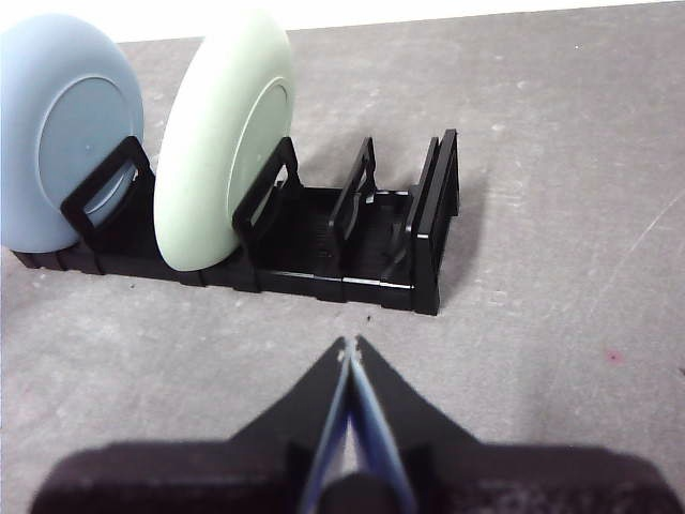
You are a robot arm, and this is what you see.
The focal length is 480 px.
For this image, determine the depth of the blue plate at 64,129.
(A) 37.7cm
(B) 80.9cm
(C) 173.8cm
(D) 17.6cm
A
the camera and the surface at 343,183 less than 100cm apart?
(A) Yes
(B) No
A
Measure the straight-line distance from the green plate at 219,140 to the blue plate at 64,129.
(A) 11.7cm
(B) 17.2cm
B
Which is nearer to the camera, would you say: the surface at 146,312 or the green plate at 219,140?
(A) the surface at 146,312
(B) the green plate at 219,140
B
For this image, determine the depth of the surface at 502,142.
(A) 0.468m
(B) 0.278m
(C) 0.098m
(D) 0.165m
A
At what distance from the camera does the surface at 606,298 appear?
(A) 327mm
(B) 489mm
A
